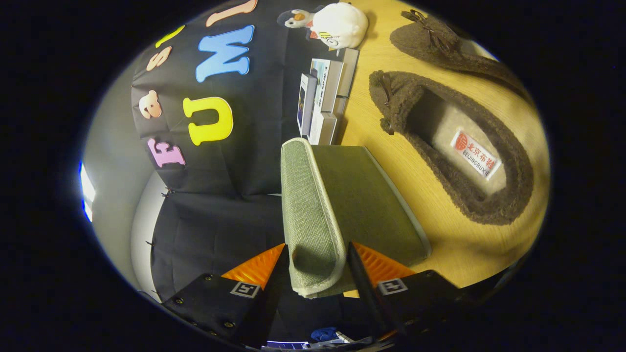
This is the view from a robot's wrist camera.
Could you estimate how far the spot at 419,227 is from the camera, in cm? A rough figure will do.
19 centimeters
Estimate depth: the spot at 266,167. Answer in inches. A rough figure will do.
40 inches
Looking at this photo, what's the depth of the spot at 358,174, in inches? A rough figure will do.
10 inches
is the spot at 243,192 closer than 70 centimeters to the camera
no
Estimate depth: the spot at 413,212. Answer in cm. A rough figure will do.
21 centimeters
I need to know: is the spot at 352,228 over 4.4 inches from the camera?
yes
